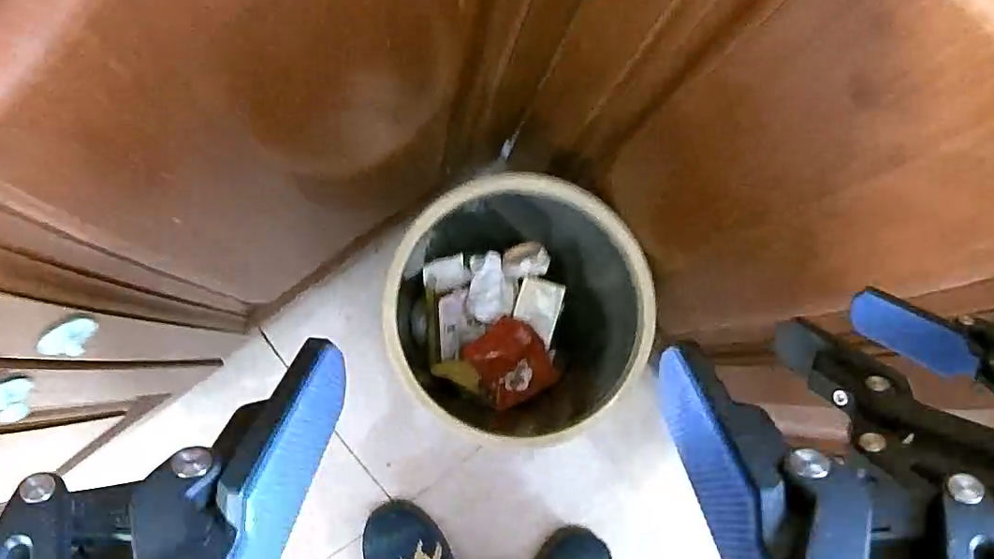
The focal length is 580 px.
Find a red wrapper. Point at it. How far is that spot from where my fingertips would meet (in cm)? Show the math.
Where the fingertips would meet: at (505, 346), depth ≈ 13.1 cm
Red wrapper: at (512, 360), depth ≈ 56.1 cm
Ahead = object depth - fingertip depth = 56.1 - 13.1 = 43.0 cm
Right of the fingertips ≈ 0.6 cm
Down from the fingertips ≈ 13.0 cm
Total distance = √(ahead² + right² + down²) = √(43.0² + 0.6² + 13.0²) = 44.9 cm
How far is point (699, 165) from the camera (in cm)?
39.8
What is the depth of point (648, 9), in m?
0.331
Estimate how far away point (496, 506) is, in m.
0.658
